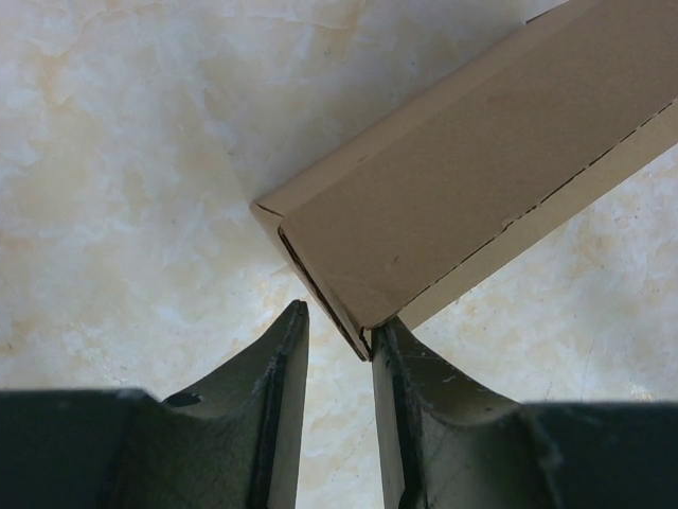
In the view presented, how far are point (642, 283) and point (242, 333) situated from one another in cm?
36.4

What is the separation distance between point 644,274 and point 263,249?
349 millimetres

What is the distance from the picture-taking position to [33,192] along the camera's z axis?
0.986 ft

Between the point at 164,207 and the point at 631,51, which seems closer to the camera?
the point at 631,51

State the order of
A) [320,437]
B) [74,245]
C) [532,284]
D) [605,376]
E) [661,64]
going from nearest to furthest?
[661,64] < [74,245] < [320,437] < [532,284] < [605,376]

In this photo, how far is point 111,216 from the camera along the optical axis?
0.314m

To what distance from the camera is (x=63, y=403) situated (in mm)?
33

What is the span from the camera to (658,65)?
0.551 ft

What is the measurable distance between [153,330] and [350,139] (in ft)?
0.658

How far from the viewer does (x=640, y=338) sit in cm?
42.8

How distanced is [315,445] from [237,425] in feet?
1.143

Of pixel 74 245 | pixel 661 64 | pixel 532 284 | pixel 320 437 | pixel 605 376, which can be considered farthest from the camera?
pixel 605 376

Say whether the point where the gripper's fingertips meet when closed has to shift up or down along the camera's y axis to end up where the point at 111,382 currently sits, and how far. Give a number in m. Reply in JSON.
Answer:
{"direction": "down", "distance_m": 0.073}

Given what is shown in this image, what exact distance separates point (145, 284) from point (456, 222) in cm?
24.7

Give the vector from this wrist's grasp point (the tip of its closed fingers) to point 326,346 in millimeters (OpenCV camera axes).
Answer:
(-10, 53, 211)

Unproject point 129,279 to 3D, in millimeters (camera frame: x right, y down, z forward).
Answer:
(-148, 18, 321)

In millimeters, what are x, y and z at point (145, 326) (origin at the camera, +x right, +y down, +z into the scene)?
(-139, 51, 328)

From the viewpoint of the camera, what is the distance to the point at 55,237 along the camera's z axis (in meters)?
0.307

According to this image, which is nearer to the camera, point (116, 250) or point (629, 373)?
point (116, 250)

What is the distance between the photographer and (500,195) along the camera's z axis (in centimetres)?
15.5

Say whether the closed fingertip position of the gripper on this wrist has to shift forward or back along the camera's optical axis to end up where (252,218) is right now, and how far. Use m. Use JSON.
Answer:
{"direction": "forward", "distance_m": 0.185}

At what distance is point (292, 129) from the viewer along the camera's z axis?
333mm

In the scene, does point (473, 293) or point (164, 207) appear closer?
point (164, 207)

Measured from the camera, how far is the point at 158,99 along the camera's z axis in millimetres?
311

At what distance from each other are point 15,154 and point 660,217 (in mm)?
522

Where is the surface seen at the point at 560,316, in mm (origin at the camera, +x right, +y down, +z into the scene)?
(197, 55, 405)

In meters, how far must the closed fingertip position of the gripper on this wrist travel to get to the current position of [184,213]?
0.212
